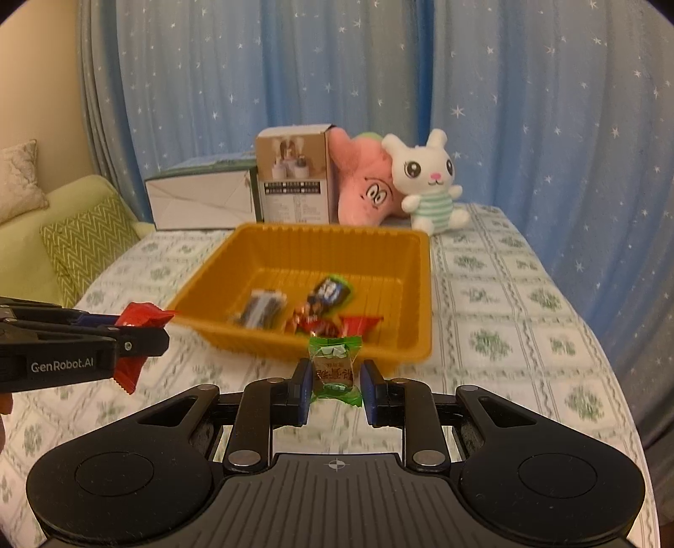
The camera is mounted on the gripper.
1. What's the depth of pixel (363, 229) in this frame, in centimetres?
40.5 centimetres
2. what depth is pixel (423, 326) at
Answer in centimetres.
26.5 centimetres
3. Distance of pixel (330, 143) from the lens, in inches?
19.9 inches
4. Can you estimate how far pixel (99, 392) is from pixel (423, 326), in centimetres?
36.3 centimetres
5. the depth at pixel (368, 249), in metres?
0.409 metres
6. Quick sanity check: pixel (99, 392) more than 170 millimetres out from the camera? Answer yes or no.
yes
